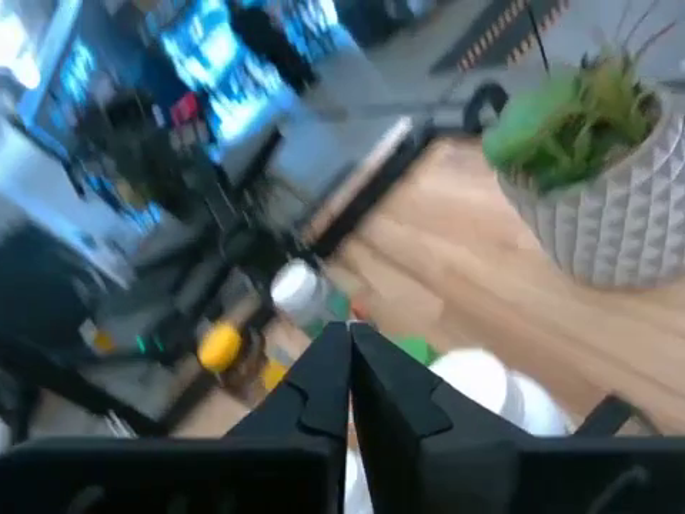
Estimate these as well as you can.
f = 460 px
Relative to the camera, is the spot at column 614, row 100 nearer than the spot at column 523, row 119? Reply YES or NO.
YES
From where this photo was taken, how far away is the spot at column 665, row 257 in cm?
37.8 cm
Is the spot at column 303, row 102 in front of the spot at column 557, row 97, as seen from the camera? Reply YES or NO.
NO
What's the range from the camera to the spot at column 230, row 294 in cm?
101.2 cm
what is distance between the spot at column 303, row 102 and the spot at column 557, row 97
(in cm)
470.7 cm
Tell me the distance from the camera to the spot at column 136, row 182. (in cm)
54.4 cm
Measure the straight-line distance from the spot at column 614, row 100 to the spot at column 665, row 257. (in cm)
13.4 cm
